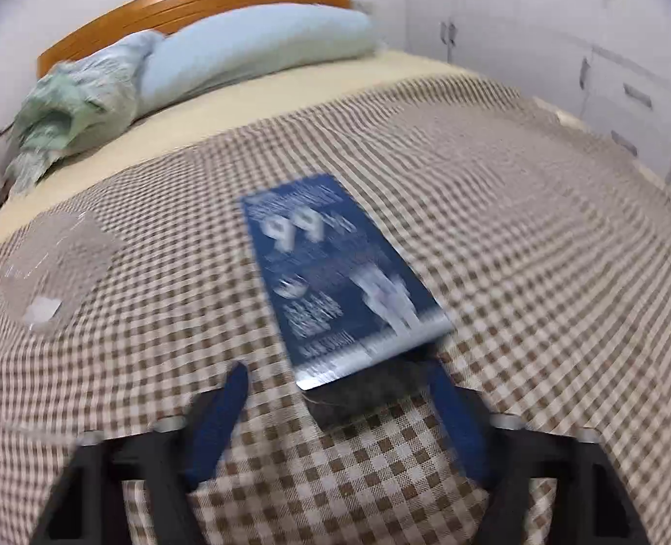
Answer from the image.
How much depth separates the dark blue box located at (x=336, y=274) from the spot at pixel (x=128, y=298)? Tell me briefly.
I'd say 69 mm.
